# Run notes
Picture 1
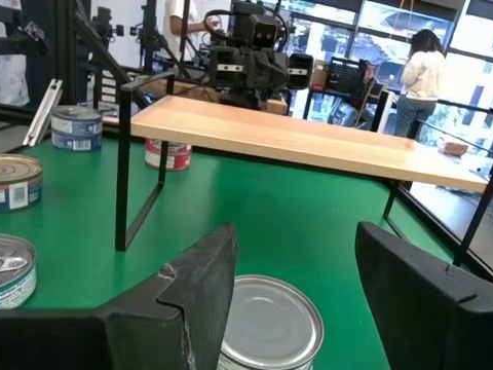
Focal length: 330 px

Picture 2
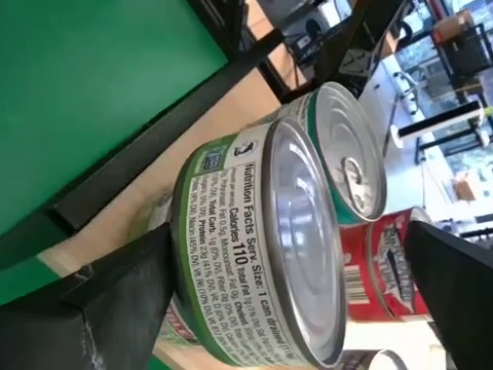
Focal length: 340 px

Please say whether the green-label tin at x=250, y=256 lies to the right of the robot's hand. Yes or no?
No
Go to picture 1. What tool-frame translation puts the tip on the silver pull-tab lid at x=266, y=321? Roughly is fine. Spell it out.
One inch to the left, five inches down, three inches forward
